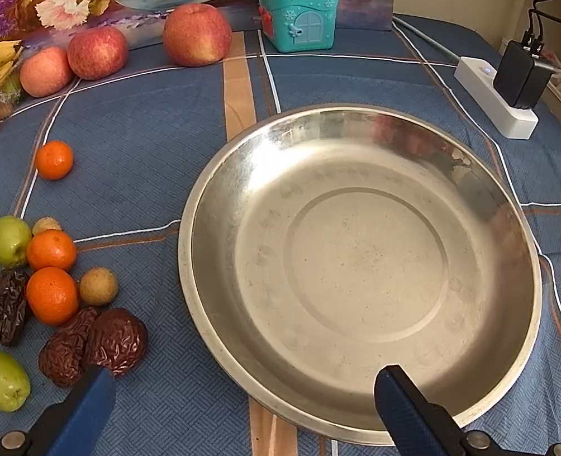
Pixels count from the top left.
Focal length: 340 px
the power strip at (x=499, y=112) z distance from camera: 29.0 cm
camera depth of the empty steel plate at (x=362, y=271): 20.9 cm
the spot at pixel (x=485, y=257)/the spot at pixel (x=89, y=283) closer to camera: the spot at pixel (x=89, y=283)
measured depth of the spot at pixel (x=5, y=50): 27.0 cm
camera-to-spot at pixel (x=88, y=60) distance: 31.3 cm
nearer of the spot at pixel (x=119, y=337) and the spot at pixel (x=218, y=117): the spot at pixel (x=119, y=337)
